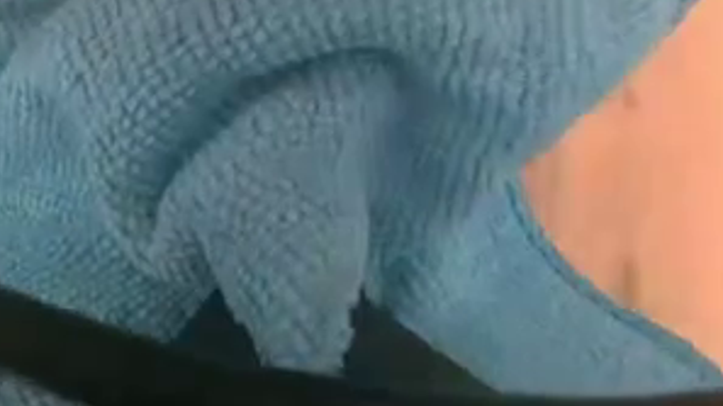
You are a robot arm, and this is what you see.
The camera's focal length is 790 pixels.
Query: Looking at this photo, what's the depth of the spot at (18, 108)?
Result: 0.096 metres from the camera.
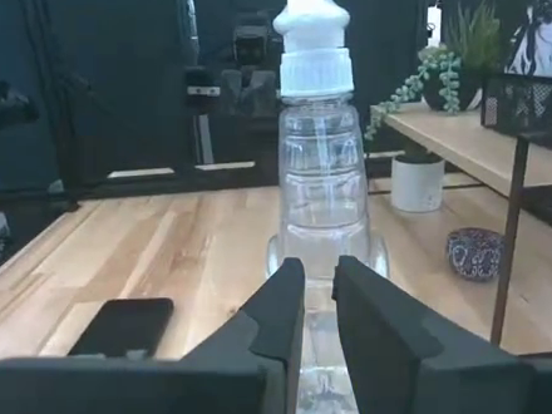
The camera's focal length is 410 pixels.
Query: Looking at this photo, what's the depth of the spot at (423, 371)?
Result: 0.056 metres from the camera.
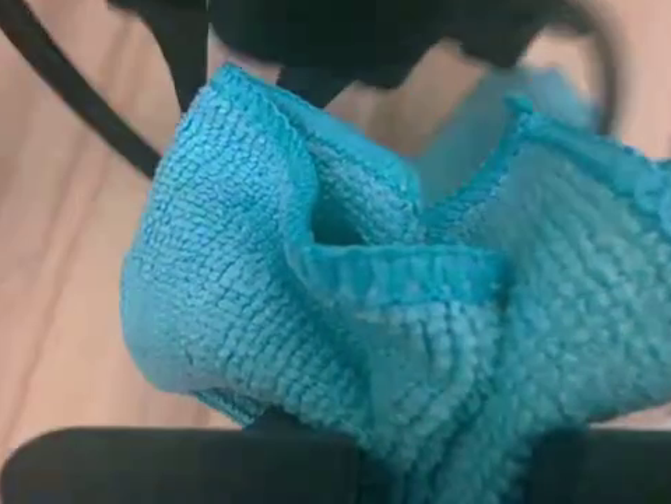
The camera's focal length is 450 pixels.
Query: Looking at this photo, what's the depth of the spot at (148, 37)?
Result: 0.215 metres from the camera.
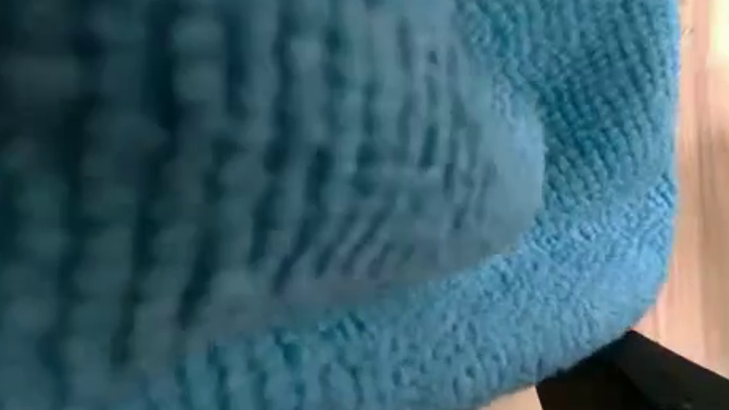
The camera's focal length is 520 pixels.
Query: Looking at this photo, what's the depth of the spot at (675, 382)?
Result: 0.059 metres from the camera.
